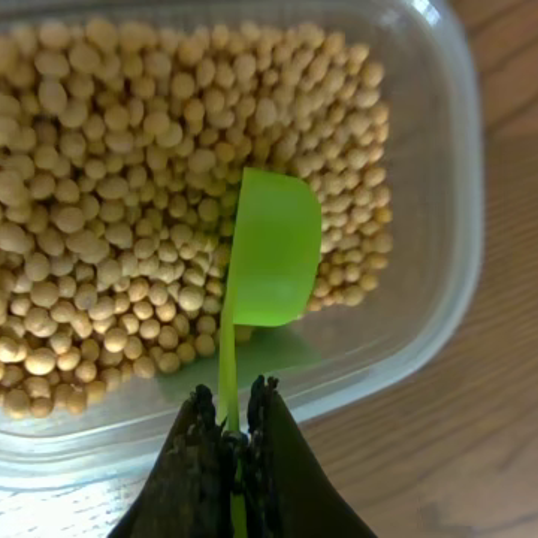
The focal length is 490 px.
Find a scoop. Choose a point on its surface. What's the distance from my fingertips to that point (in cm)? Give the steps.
Where the fingertips would meet: at (220, 444), depth ~ 9.5 cm
Scoop: at (277, 236), depth ~ 12.3 cm
Forward = object depth - fingertip depth = 12.3 - 9.5 = 2.8 cm
Right of the fingertips ~ 1.4 cm
Down from the fingertips ~ -4.2 cm
Distance = sqrt(forward**2 + right**2 + down**2) = sqrt(2.8**2 + 1.4**2 + (-4.2)**2) = 5.2 cm
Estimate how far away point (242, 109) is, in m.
0.138
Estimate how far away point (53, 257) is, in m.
0.123
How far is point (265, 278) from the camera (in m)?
0.124
